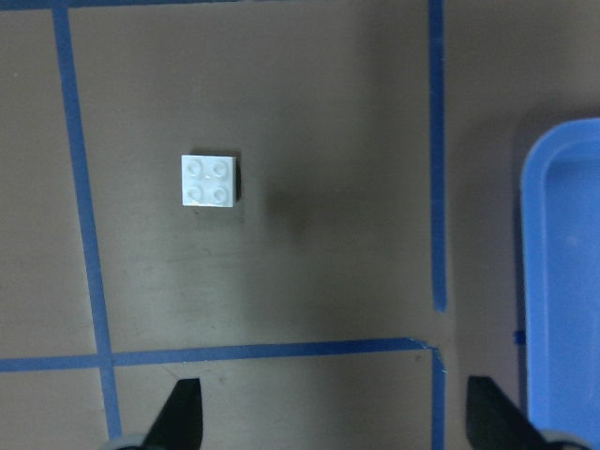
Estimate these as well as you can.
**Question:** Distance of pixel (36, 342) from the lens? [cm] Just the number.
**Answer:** 31.1

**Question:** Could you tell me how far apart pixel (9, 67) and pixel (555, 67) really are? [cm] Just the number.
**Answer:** 36.0

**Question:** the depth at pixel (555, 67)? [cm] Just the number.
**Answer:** 29.0

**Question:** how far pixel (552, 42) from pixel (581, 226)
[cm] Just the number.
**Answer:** 12.7

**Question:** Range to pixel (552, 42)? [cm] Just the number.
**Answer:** 28.8

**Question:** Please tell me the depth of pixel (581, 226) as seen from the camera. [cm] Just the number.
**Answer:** 30.6

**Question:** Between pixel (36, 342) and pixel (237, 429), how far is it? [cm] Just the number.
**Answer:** 15.9

